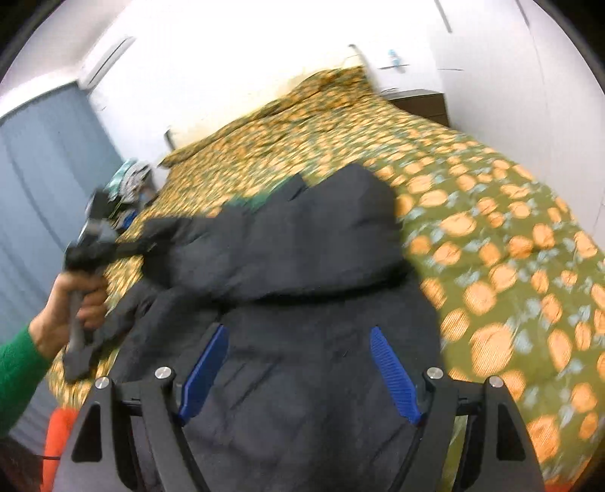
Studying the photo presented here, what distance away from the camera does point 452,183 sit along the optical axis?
0.313 m

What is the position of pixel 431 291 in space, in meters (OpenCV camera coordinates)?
(0.143, 0.033, 0.221)

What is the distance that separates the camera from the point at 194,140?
1.492 metres

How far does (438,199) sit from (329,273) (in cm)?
22.2

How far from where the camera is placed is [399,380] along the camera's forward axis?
7.3 cm

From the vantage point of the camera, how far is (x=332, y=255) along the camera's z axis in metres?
0.259

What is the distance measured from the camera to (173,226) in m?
0.358

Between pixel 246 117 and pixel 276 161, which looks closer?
pixel 276 161

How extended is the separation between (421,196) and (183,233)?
396mm

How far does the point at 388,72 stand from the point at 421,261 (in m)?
1.733

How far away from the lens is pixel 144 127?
5.147 ft

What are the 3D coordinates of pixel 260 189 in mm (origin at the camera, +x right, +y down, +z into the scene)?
(-103, -197, 619)

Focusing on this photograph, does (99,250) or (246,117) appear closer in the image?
(99,250)

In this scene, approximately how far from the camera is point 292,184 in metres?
0.452

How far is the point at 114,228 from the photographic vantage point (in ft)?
5.367

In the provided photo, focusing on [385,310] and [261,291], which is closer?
[385,310]

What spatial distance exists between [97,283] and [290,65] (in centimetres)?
162.3

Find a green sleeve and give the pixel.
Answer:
(16,372)
